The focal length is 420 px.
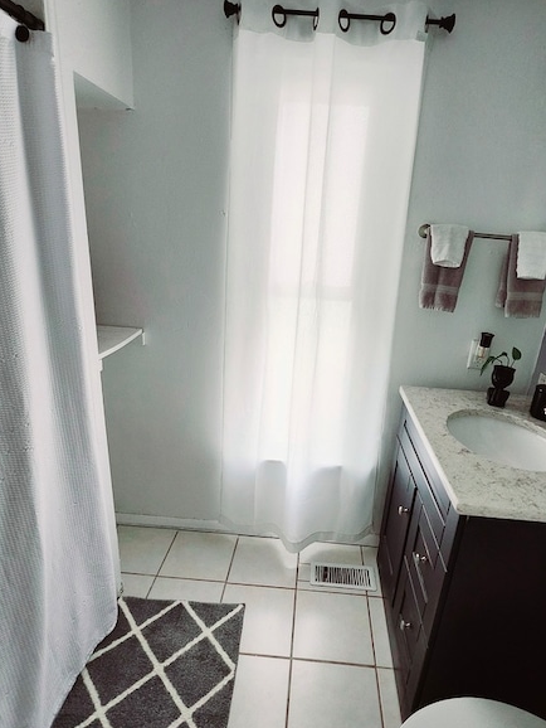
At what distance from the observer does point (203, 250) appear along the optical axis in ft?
5.98

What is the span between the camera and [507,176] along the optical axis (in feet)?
5.41

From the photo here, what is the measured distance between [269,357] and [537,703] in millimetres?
1430

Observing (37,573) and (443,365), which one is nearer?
(37,573)

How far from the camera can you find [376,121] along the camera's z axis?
159 cm

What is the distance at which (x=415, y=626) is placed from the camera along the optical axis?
1.30 metres

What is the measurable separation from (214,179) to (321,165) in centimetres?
45

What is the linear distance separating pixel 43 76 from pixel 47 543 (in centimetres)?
124

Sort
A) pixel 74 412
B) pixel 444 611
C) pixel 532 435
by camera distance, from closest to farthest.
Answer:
pixel 444 611
pixel 74 412
pixel 532 435

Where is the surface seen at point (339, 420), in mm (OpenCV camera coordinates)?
(307, 260, 1897)

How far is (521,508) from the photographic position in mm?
1007

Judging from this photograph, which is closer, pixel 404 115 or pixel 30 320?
pixel 30 320

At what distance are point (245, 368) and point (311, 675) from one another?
1.21 metres

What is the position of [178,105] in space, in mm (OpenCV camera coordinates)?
(-376, -1030, 1691)

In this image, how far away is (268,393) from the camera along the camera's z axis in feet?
6.19

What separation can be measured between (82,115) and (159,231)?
53 centimetres

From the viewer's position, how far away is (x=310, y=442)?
1.89 meters

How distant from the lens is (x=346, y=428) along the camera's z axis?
6.21 ft

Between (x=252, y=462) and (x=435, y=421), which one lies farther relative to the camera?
(x=252, y=462)

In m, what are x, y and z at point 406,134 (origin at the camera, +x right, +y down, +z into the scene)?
(0.51, -0.87, 1.59)

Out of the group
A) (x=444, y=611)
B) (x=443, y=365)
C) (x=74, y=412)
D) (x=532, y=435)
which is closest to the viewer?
(x=444, y=611)

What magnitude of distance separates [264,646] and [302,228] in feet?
5.41

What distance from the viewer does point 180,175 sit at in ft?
5.75
